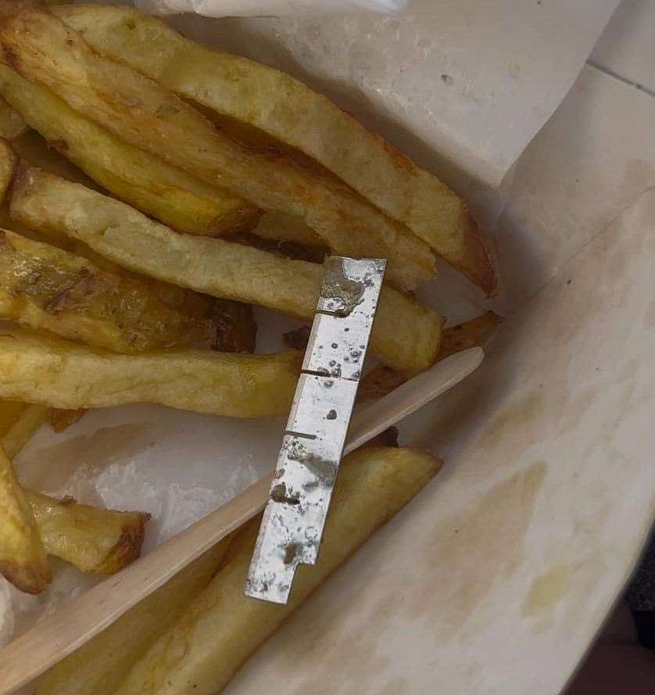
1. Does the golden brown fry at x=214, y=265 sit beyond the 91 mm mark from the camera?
yes
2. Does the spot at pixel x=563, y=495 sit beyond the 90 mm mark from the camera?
yes
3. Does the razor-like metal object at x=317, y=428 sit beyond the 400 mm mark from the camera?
no
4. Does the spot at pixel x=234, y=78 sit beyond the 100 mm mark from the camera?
yes
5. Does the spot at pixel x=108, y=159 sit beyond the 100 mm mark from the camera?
yes
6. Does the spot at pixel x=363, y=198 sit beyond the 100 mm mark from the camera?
yes
